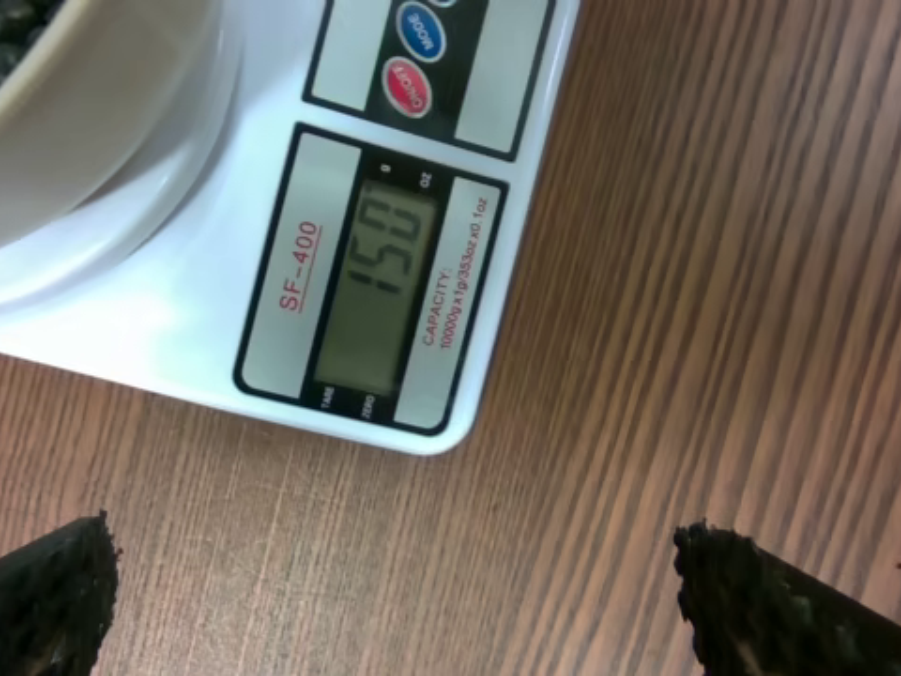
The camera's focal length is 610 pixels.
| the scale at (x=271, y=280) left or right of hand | left |
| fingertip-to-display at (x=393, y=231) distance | 84mm |
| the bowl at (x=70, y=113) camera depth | 80mm |
